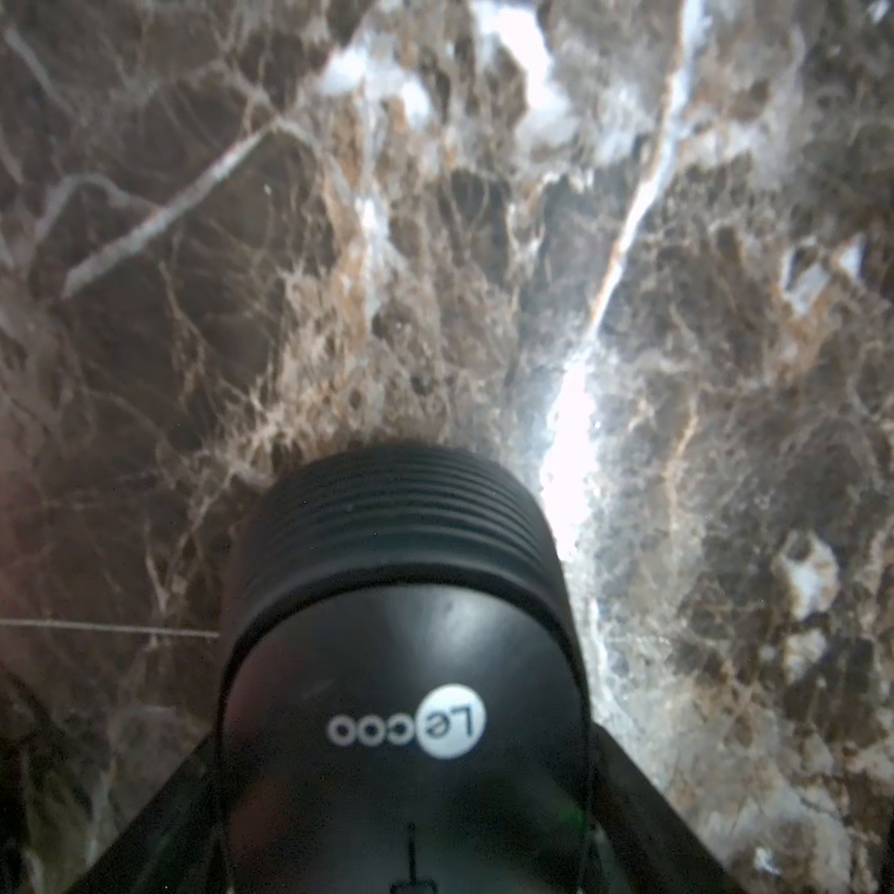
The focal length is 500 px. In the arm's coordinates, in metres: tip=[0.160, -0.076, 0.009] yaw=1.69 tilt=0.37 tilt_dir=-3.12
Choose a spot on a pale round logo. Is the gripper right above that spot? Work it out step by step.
Pale round logo: pixel (451, 723)
Going straight down, the gripper lands at: (404, 745)
Gap right in the picture ≈ 0.004 m
Gap up in the picture ≈ 0.020 m
Picture right, in the arm's axes = (cos(yaw), sin(yaw)) = (cos(1.69), sin(1.69)) = (-0.119, 0.993)
Picture up, in the arm's axes = (-sin(yaw), cos(yaw)) = (-0.993, -0.119)
Move = gap right · picture right + gap up · picture up = 0.004 · (-0.119, 0.993) + 0.020 · (-0.993, -0.119) = (-0.020, 0.002) m
New position = tip + move = (0.160, -0.076) + (-0.020, 0.002) = (0.140, -0.074) m
Distance to move = √((-0.020)² + 0.002²) = 0.02010 m
Lined up (within 0.02 m)? 0.02010 ≥ 0.02, so no
